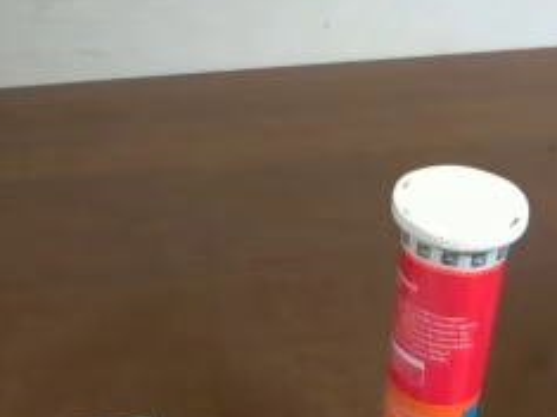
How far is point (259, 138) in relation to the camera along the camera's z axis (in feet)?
1.73

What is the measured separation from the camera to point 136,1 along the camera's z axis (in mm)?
580

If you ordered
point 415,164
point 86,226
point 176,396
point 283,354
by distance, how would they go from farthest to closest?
point 415,164 > point 86,226 > point 283,354 > point 176,396

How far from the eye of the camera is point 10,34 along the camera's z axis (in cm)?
57.6

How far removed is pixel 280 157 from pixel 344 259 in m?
0.11

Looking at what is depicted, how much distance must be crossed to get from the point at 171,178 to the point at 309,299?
0.14m

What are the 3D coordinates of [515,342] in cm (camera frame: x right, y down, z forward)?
(10.4, 5.9, 36.2)

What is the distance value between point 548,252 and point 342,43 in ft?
0.91

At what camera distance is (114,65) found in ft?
1.98

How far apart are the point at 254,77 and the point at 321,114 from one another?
8.4cm

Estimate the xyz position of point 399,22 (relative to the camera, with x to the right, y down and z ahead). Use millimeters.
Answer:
(95, -150, 627)

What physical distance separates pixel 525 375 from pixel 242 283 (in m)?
0.14

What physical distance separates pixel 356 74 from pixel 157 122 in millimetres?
168

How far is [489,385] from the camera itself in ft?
1.12

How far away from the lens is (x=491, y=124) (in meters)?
0.54

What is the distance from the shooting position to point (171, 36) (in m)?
0.60

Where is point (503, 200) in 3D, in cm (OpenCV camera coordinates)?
(5.8, -0.2, 20.9)

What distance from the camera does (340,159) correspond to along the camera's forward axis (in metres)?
0.50

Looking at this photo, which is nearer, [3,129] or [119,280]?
[119,280]

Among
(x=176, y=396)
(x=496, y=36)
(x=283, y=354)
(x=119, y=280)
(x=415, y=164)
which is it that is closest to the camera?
(x=176, y=396)

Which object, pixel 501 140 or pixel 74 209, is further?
pixel 501 140

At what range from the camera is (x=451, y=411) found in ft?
0.77
